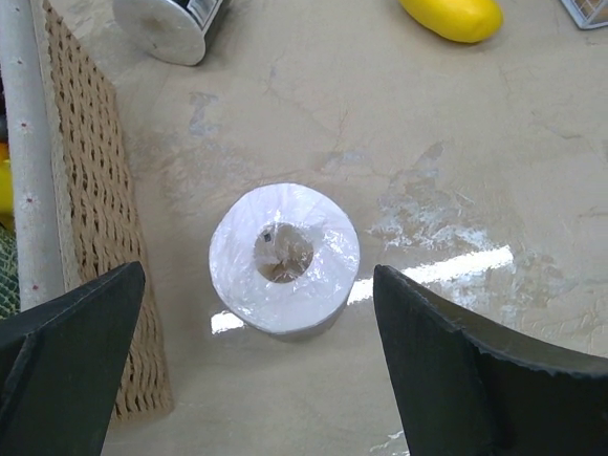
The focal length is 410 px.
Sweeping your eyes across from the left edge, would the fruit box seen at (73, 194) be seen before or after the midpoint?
before
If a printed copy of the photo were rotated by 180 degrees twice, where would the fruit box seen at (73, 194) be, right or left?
left
